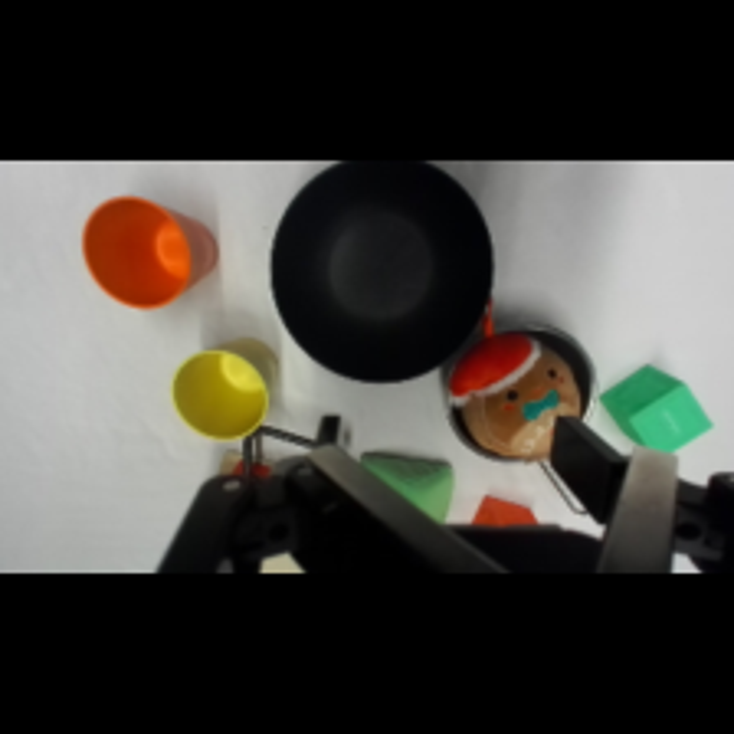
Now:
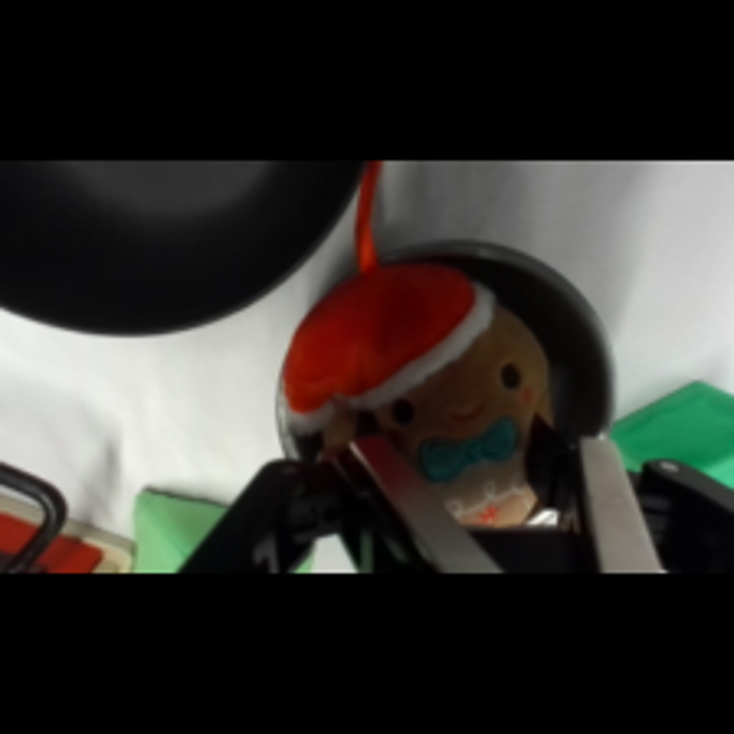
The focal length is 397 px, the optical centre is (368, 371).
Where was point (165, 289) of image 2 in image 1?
[391, 359]
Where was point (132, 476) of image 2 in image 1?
[357, 446]
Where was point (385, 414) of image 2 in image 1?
[501, 396]
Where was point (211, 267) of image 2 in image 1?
[403, 345]
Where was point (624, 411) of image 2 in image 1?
[606, 384]
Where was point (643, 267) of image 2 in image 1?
[604, 314]
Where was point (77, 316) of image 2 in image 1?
[373, 377]
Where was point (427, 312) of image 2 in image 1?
[510, 360]
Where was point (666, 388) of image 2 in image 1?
[627, 370]
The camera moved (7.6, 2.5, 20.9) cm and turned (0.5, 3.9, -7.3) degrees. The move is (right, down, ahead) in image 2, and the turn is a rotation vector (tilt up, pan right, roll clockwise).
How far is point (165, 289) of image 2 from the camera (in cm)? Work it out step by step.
In image 1: (391, 359)
Lens distortion: small
Corrected for the turn = (391, 359) rotated by (-0.5, -3.9, 7.3) degrees = (365, 364)
Parallax in x = 365 - 165 = 200 px
Pixels from centre = 365 - 368 = -3 px
Depth = (focal length · move right - pixels from centre · move ahead) / parallax = (397 · 7.6 - (-3) · 20.9) / 200 = (3017.2 - (-62.7)) / 200 = 3079.9 / 200 = 15.4 cm
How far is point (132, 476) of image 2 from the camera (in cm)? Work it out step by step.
In image 1: (357, 446)
Lens distortion: small
Corrected for the turn = (357, 446) rotated by (-0.5, -3.9, 7.3) degrees = (320, 446)
Parallax in x = 320 - 132 = 188 px
Pixels from centre = 320 - 368 = -48 px
Depth = (focal length · move right - pixels from centre · move ahead) / parallax = (397 · 7.6 - (-48) · 20.9) / 188 = (3017.2 - (-1003.2)) / 188 = 4020.4 / 188 = 21.4 cm
